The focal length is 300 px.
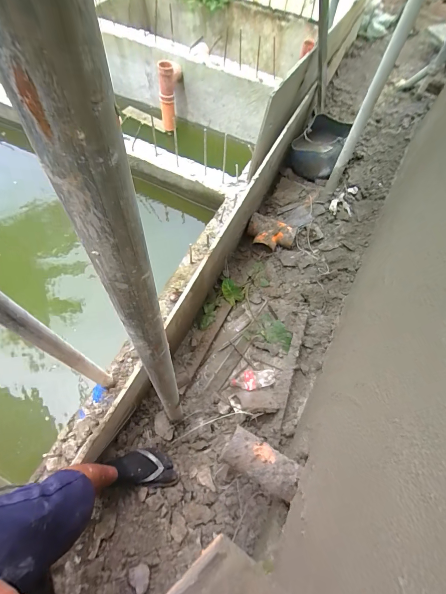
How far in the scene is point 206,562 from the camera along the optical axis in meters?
0.255

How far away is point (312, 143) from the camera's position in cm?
160.8

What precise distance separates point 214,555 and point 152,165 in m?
1.946

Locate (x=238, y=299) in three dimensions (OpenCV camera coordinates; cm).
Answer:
(7.3, 1.3, 145.0)

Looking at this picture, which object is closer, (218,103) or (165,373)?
(165,373)

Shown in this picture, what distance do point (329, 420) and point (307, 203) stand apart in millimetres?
1242

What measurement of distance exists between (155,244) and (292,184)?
952 mm

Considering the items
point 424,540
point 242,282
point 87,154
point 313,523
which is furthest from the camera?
point 242,282

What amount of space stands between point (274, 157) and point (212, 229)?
45.3 centimetres

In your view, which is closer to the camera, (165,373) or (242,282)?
(165,373)

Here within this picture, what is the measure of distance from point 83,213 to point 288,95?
1664 millimetres

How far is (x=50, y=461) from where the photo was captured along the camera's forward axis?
1034mm

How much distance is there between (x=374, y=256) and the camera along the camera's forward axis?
1388 millimetres

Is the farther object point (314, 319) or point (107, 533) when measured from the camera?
point (314, 319)

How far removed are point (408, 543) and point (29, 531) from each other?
1.769 feet

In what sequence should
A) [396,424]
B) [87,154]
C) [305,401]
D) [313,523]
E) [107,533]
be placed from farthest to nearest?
[305,401], [107,533], [313,523], [396,424], [87,154]

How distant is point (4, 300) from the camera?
0.557m

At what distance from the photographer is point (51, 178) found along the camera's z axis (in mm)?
168

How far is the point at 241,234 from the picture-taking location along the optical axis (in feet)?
5.158

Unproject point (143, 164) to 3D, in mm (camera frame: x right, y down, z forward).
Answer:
(-493, -817, 1877)

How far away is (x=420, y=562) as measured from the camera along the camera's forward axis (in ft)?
1.057

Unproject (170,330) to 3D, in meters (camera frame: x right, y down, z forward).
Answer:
(-0.186, 0.117, 1.069)

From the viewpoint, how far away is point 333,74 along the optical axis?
2079 mm
